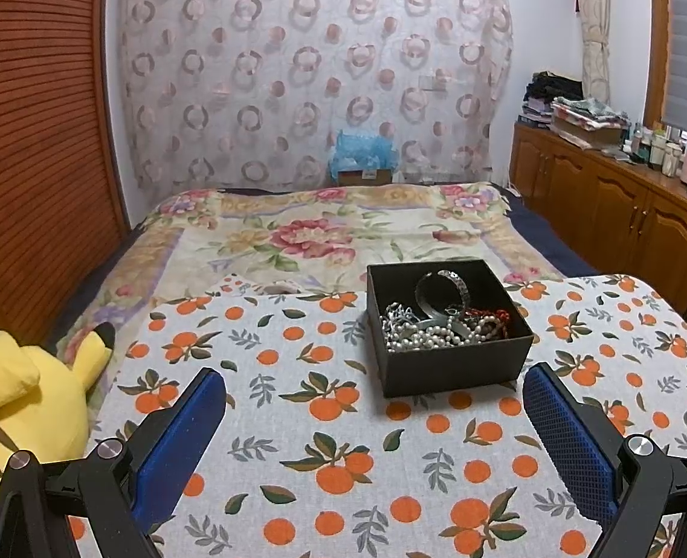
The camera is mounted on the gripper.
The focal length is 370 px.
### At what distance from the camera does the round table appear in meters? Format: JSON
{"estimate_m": null}

